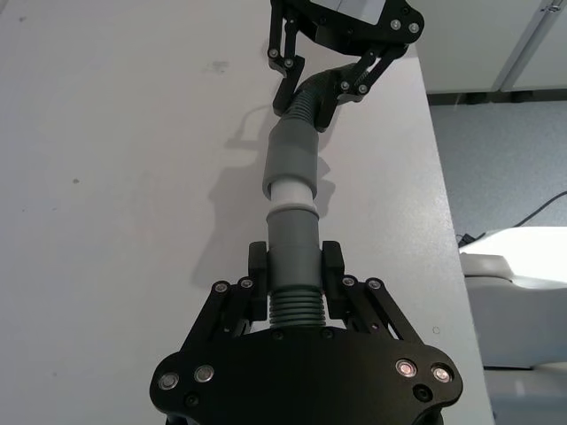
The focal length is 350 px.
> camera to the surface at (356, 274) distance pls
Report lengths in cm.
25.4
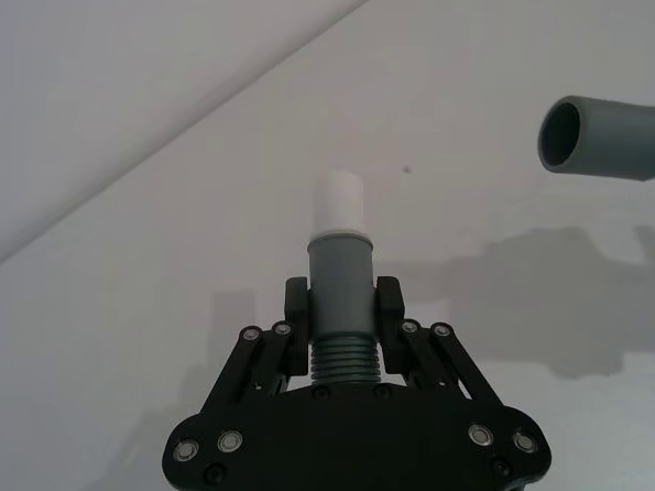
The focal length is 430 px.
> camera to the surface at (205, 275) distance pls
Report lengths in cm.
26.7
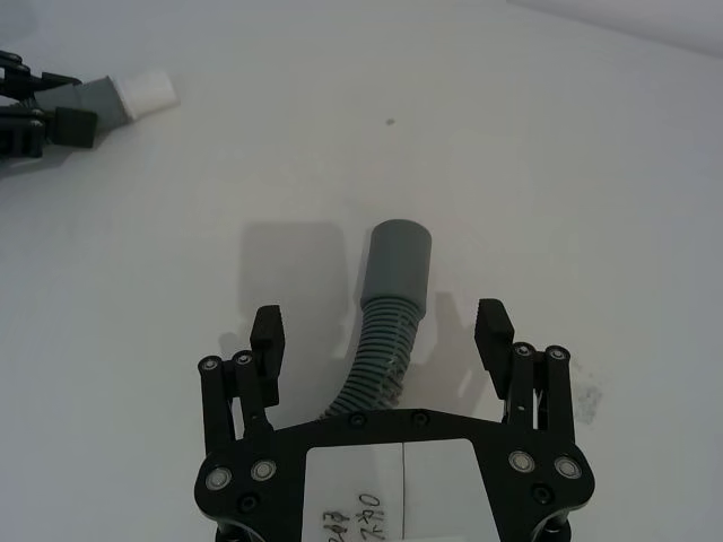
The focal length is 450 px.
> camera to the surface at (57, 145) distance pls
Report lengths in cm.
22.0
